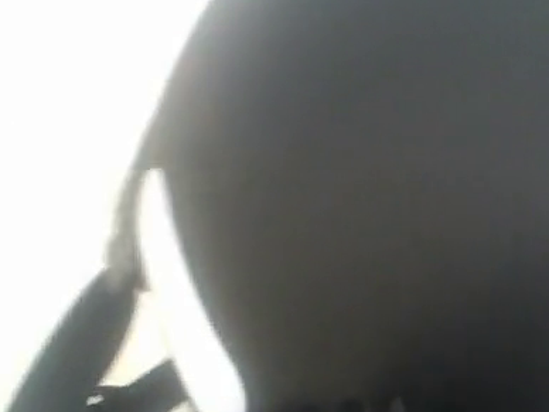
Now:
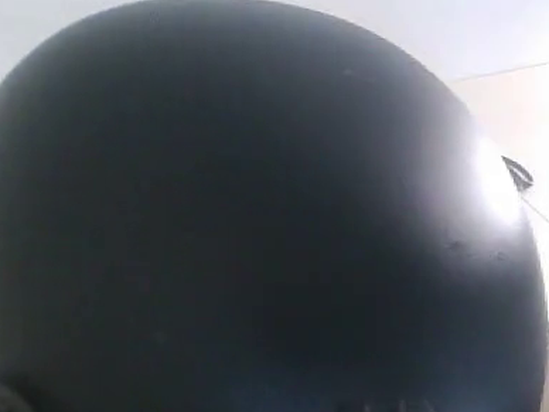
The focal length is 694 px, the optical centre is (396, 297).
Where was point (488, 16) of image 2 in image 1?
out of view
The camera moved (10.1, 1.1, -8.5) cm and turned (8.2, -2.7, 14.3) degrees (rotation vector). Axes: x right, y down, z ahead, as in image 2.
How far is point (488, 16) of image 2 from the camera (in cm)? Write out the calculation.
In image 1: out of view, so can't triangulate
Estimated depth: about 107.3 cm
